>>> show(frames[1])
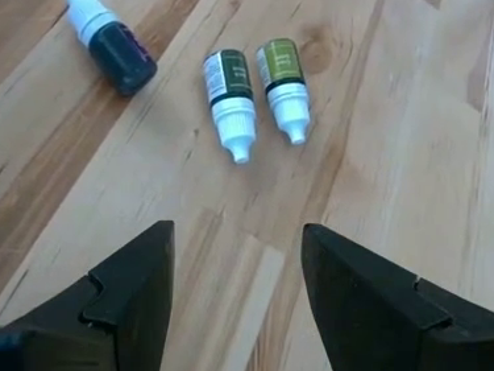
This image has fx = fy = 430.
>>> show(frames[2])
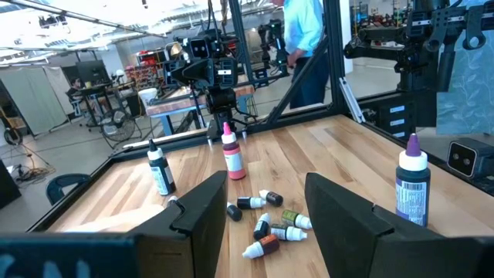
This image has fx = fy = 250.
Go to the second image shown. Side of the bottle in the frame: right.
